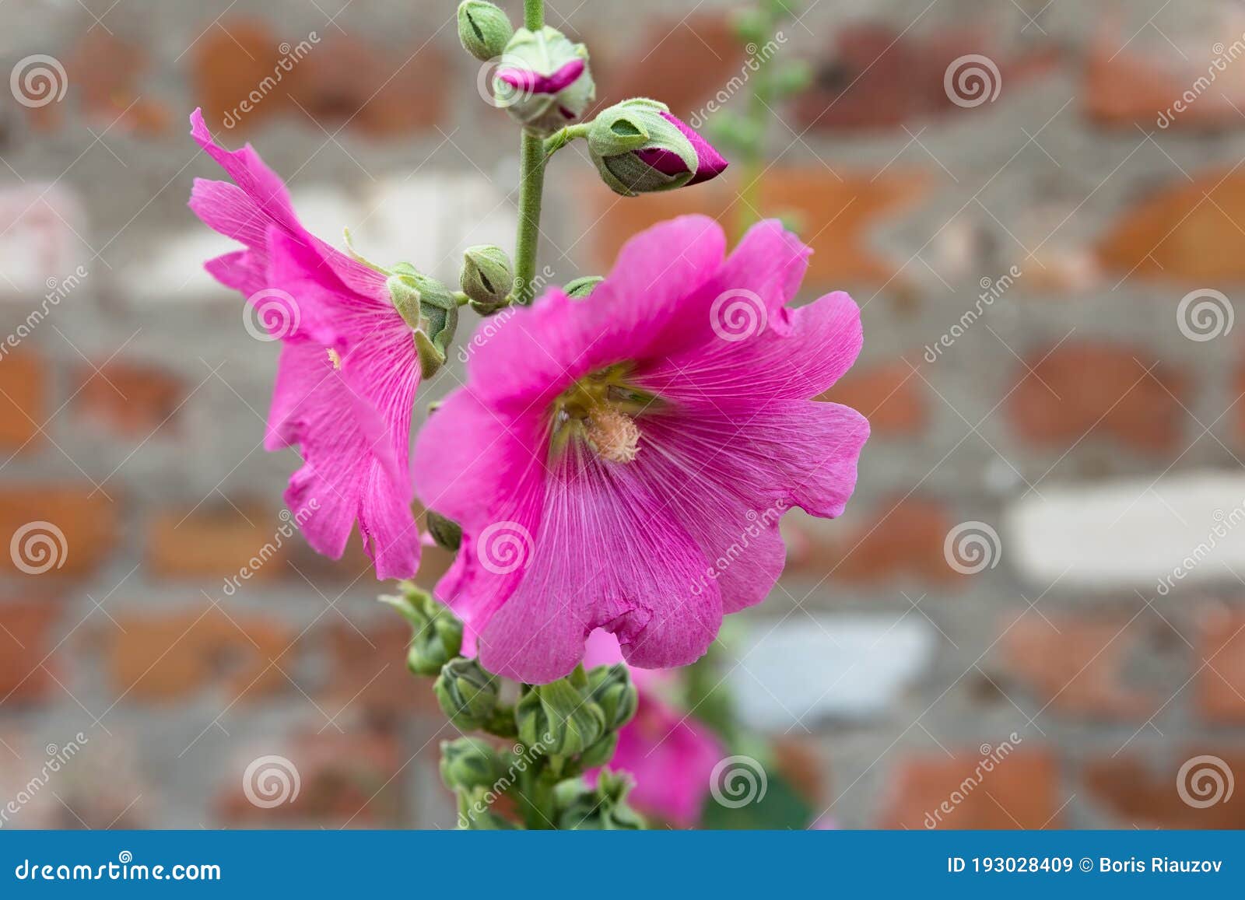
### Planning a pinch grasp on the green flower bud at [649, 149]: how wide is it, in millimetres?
18 millimetres

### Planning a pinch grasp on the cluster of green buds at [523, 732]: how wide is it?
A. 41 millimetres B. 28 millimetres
A

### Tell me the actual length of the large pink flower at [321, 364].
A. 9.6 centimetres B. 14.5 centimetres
A

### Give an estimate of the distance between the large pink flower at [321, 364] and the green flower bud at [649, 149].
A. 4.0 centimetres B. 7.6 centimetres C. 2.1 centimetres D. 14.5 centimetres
B

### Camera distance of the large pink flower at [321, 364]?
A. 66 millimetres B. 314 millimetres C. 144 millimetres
B

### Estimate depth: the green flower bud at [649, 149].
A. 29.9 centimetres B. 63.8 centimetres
A

